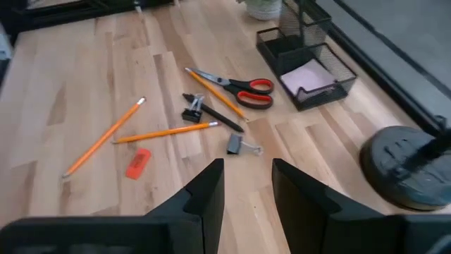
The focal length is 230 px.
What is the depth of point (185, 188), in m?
0.074
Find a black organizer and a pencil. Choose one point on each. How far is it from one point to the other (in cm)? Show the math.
Black organizer: at (301, 25), depth ≈ 42.0 cm
Pencil: at (134, 109), depth ≈ 42.1 cm
Gap across the image ≈ 34.4 cm
Depth gap = 42.1 - 42.0 = 0.1 cm
Straight-line distance = √(gap across the image² + depth gap²) = √(34.4² + 0.1²) = 34.4 cm
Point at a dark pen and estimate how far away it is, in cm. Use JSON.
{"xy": [208, 110], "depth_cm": 41.0}
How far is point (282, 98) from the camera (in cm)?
42.8
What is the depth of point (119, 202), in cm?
32.8
